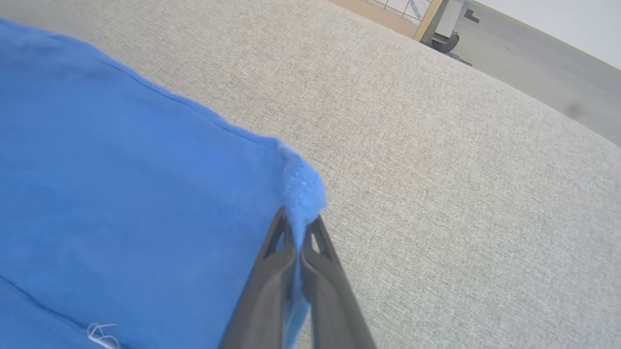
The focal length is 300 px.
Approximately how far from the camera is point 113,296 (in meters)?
0.163

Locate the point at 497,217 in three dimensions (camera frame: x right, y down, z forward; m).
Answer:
(0.140, 0.032, 0.231)

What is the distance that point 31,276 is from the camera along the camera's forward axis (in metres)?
0.162

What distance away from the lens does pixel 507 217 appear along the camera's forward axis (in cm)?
23.3

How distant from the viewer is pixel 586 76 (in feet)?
2.807

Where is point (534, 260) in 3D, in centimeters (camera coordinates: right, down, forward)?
(16.2, 6.2, 22.1)

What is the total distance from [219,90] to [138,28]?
0.344 feet

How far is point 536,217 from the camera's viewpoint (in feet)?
0.782

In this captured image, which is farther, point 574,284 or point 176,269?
point 574,284

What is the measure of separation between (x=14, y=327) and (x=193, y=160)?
14.3cm

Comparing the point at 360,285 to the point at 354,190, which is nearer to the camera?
the point at 360,285

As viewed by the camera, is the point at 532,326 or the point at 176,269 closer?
the point at 176,269

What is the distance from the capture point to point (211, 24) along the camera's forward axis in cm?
27.6

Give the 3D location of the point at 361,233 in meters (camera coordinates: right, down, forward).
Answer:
(0.035, 0.041, 0.206)

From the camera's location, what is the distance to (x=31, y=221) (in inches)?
6.89

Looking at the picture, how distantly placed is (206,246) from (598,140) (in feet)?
1.233

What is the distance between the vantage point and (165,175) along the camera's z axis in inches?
7.85

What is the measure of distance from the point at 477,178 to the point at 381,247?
104mm

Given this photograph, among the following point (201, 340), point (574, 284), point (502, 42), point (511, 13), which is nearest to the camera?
point (201, 340)

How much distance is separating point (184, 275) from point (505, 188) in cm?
24.7

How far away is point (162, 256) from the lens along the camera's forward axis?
0.585 feet

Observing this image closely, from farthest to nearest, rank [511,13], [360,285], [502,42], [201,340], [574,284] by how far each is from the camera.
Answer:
[502,42]
[511,13]
[574,284]
[360,285]
[201,340]

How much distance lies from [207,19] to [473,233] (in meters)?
0.293
